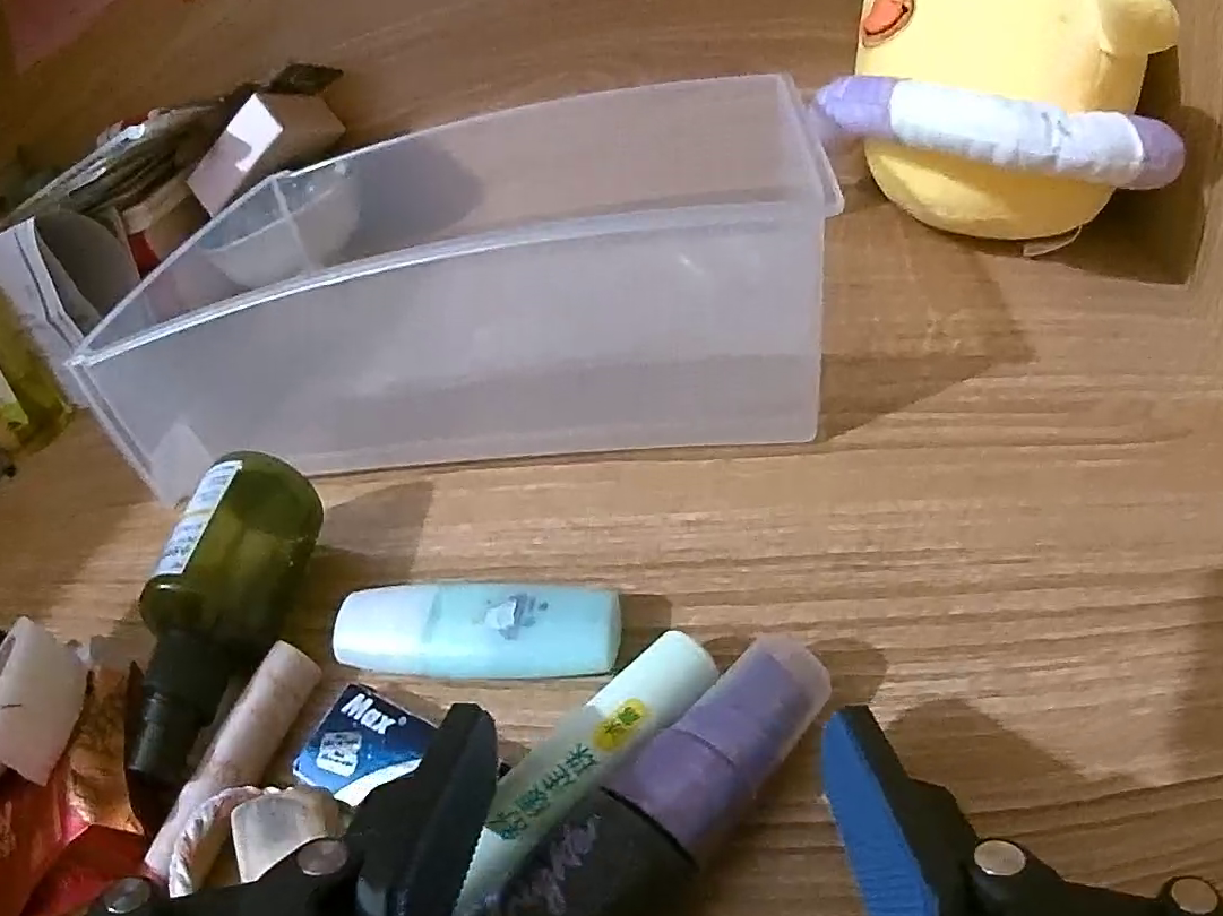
The span of the mint tube at <475, 629> from edge to edge is 23 mm.
Of the yellow plush chick at <995, 80> and the pale green tube at <590, 759>, the shallower in depth is the pale green tube.
Straight-line distance, the yellow plush chick at <995, 80> to the pale green tube at <590, 759>: 241 mm.
